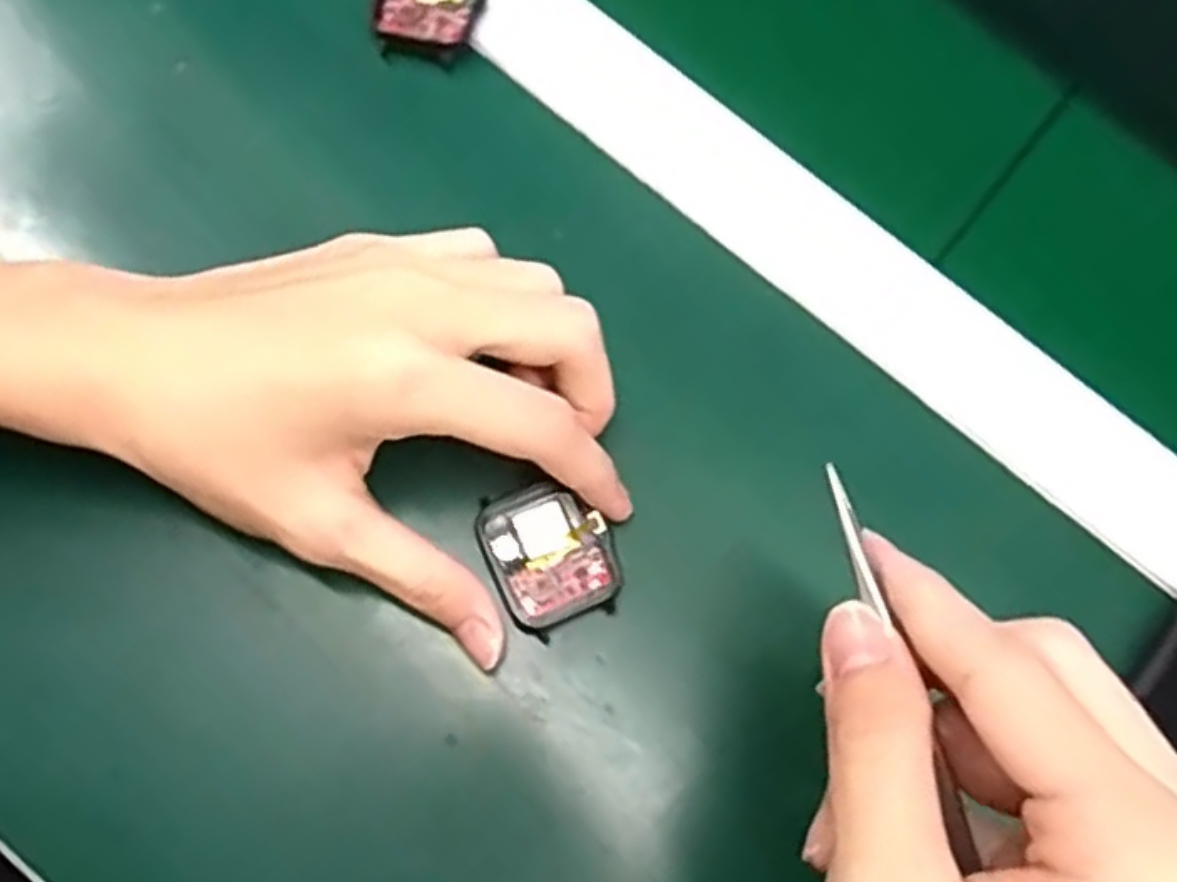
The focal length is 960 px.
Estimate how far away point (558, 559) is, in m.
0.297
